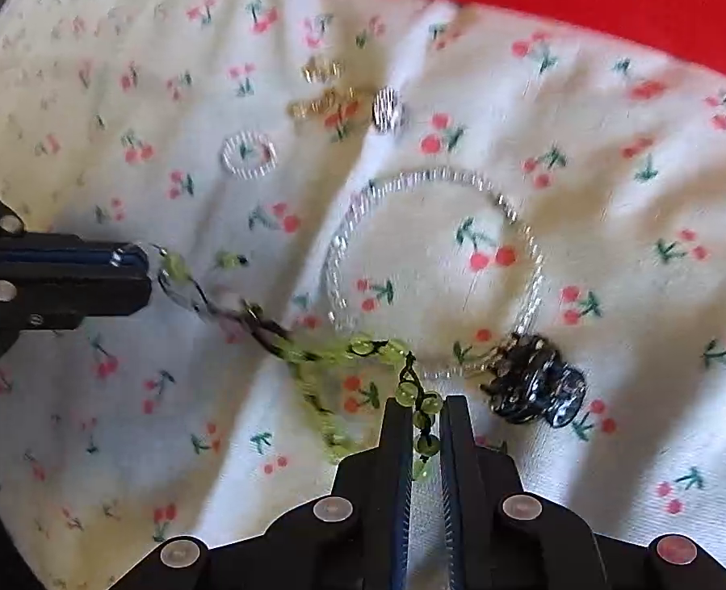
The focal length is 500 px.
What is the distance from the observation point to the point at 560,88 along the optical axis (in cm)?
13.6

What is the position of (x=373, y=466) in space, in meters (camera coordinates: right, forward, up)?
(0.002, 0.094, -0.034)

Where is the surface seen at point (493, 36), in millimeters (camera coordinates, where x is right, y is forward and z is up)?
(42, 146, 87)

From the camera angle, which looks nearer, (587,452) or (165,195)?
(587,452)

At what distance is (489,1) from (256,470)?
17.3 cm

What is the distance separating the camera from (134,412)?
0.540 ft

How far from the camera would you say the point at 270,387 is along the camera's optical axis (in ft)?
0.48

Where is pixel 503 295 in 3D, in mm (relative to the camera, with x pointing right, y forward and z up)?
(39, 134, 0)

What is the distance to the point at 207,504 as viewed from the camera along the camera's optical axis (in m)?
0.14

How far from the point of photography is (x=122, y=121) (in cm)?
19.3

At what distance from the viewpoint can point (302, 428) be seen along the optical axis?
142mm

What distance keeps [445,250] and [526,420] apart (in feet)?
0.17

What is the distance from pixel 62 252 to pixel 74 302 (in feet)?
0.05

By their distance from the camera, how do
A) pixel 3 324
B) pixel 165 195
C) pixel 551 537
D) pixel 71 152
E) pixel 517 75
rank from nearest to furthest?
pixel 551 537 < pixel 3 324 < pixel 517 75 < pixel 165 195 < pixel 71 152

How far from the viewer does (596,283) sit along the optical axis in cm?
12.3

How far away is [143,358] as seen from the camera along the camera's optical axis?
167 millimetres

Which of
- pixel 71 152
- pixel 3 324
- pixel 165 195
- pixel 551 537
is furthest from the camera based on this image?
pixel 71 152

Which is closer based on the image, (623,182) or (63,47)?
(623,182)

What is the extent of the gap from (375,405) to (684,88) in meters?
0.14

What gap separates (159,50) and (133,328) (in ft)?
0.41

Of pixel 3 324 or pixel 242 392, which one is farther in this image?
pixel 242 392

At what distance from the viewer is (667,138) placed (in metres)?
0.12

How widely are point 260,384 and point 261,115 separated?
9.7cm
